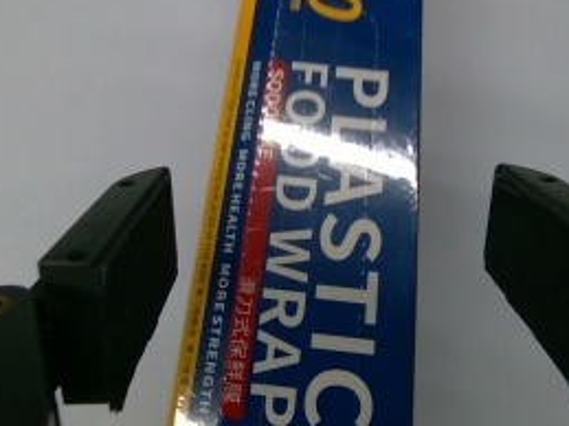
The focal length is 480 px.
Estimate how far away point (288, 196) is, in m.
0.11
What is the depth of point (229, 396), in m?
0.10
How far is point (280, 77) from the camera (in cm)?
12.1
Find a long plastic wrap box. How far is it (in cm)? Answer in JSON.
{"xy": [321, 207], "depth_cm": 11.0}
